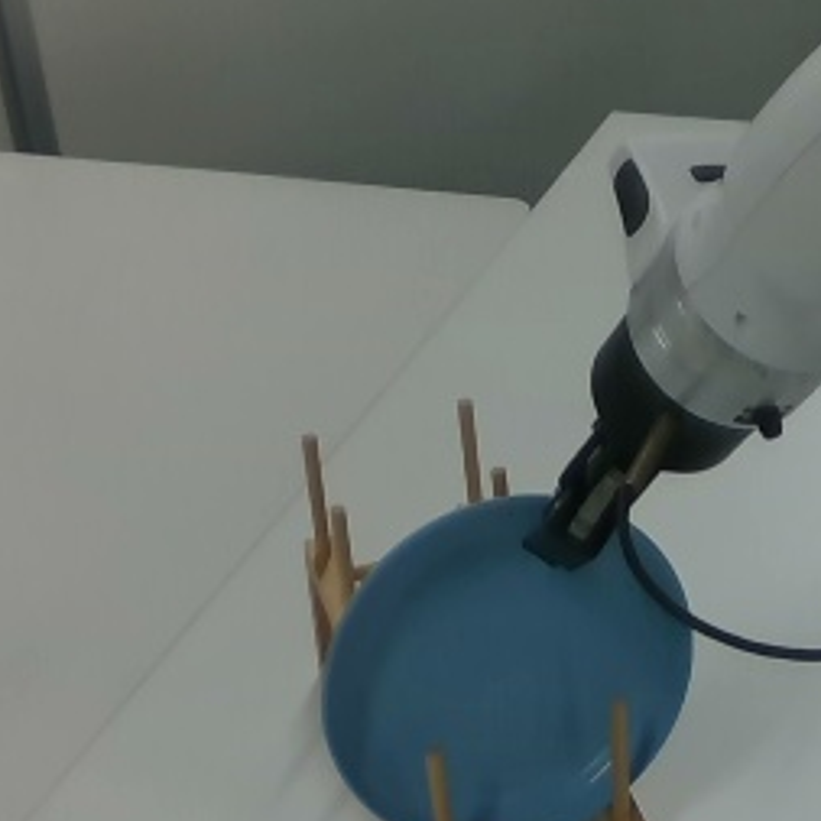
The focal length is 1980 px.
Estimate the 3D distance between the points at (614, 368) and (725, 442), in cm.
5.6
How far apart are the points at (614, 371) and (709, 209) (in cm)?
10.0
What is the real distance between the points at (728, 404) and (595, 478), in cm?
9.7
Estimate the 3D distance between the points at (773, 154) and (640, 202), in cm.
11.2
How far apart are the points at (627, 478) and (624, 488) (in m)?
0.005
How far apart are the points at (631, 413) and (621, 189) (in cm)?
9.2
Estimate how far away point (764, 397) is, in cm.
78.3
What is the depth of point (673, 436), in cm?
82.8
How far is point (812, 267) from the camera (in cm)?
70.8
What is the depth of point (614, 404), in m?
0.84
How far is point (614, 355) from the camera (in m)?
0.83
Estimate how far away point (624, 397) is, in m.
0.83
